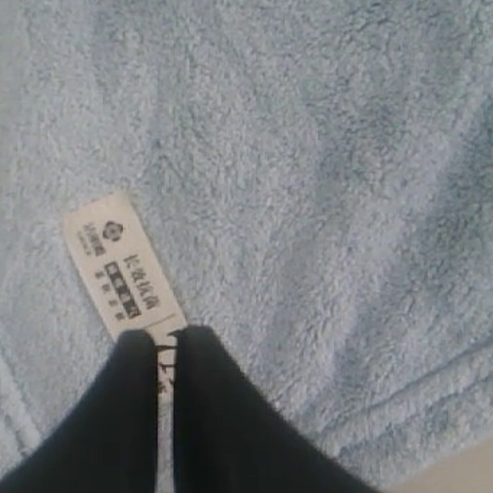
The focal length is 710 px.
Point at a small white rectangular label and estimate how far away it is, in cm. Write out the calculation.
Pixel: (112, 258)
Edges: (100, 314), (167, 283)
Size in pixels = sqrt((167 - 100)^2 + (314 - 283)^2) = 74 px
Physical size: about 2.0 cm
Depth = focal length * physical size / size in pixels = 710 * 2.0 / 74 = 19.2 cm
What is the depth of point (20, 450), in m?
0.201
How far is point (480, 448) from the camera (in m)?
0.195
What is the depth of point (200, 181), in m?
0.188
